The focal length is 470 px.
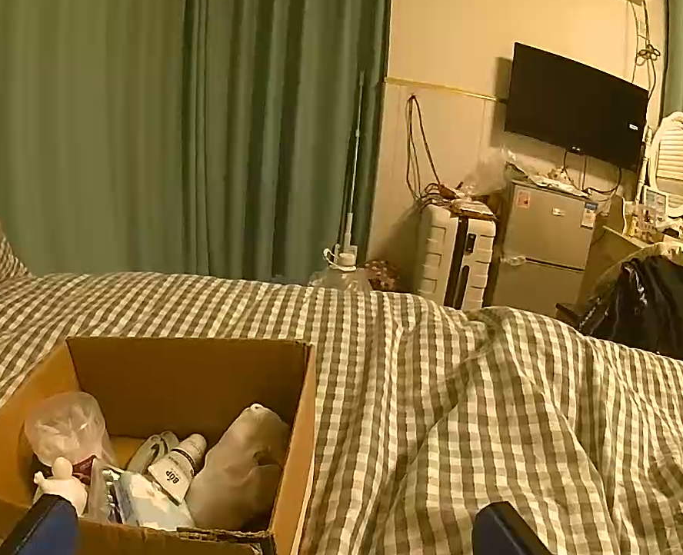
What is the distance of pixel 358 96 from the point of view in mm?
2211

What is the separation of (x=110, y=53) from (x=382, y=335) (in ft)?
4.77

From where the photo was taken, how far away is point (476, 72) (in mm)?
2057

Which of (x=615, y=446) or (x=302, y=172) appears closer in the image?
(x=615, y=446)

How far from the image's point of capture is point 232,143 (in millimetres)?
2240

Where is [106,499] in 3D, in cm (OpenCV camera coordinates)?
(-15.3, 14.2, 25.9)

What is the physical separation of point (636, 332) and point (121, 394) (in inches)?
51.61

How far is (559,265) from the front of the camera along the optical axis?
1.88 meters

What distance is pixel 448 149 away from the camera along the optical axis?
2165 mm

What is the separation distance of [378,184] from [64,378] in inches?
79.67

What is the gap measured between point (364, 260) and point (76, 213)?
54.99 inches

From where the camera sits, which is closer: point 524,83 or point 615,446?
point 615,446

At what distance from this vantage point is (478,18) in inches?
77.74

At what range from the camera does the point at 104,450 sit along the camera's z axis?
1.014ft

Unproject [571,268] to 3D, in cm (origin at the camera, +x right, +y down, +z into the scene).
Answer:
(98.7, -7.4, 187.9)

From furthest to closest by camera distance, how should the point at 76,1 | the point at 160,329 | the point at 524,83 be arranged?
the point at 524,83, the point at 76,1, the point at 160,329

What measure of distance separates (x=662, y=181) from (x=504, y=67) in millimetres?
972

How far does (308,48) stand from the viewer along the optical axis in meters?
2.09

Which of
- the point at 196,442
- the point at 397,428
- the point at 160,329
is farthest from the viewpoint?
the point at 160,329

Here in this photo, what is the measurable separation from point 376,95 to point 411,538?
7.007 feet

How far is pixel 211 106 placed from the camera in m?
2.19

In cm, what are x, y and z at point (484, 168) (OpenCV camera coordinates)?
(68.5, -53.3, 216.1)

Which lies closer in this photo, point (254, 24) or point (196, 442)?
point (196, 442)
